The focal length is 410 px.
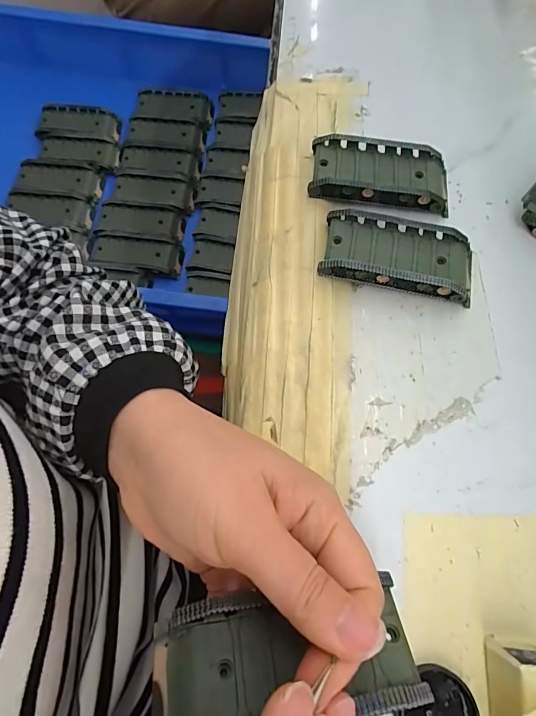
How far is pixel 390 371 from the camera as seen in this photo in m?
0.24

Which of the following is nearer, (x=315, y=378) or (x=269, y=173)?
(x=315, y=378)

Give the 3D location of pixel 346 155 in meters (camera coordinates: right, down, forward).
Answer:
(0.055, -0.140, 0.272)

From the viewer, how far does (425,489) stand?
221 millimetres

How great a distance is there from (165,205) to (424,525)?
0.42 m

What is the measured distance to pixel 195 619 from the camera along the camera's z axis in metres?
0.16

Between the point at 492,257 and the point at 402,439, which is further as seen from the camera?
the point at 492,257

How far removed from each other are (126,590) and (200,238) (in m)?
0.34

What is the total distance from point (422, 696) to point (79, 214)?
517 mm

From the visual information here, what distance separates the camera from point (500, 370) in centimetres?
23.9

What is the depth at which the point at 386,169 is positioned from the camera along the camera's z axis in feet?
0.88

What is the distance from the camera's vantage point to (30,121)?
22.67 inches

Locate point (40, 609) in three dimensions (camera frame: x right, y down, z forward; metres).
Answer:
(-0.092, 0.101, 0.178)

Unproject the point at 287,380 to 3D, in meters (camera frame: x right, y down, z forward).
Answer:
(0.012, 0.012, 0.235)

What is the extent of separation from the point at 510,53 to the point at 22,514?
0.55m

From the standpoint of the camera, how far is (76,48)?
499 millimetres

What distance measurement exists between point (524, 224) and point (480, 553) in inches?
8.18

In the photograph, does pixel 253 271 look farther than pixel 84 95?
No

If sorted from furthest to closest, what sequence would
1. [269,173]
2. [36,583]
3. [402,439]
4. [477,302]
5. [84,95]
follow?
[84,95]
[269,173]
[477,302]
[402,439]
[36,583]

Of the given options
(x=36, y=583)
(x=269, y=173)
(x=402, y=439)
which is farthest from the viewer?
(x=269, y=173)

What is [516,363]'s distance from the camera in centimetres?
24.1

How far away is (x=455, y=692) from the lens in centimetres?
19.4

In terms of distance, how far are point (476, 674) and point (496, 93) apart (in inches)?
20.14
